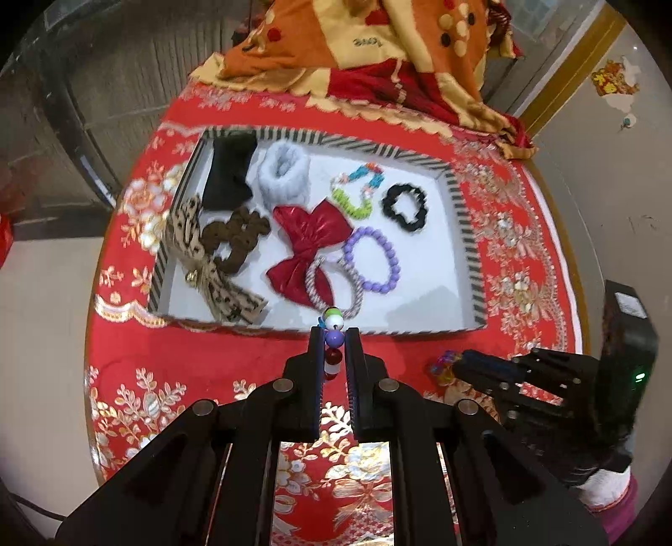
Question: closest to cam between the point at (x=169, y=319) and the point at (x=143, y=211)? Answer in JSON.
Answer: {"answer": "point at (x=169, y=319)"}

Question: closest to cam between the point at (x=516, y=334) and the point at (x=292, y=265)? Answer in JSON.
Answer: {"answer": "point at (x=292, y=265)"}

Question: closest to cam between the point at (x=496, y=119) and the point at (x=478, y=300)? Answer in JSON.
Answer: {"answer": "point at (x=478, y=300)"}

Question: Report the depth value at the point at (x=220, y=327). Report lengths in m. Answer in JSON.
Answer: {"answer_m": 0.219}

